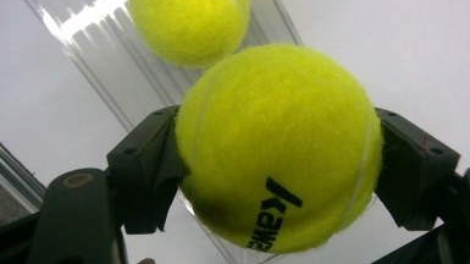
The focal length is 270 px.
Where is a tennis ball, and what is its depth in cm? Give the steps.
Pixel: (191, 26)
Edge pixels: (139, 30), (245, 30)
Size in pixels = 245 - 139 = 106 px
Actual size ≈ 5.7 cm
Distance = focal length × actual size / size in pixels = 270 × 5.7 / 106 = 14.5 cm
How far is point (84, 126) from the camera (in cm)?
20.4
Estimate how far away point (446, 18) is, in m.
0.206
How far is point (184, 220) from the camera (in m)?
0.233
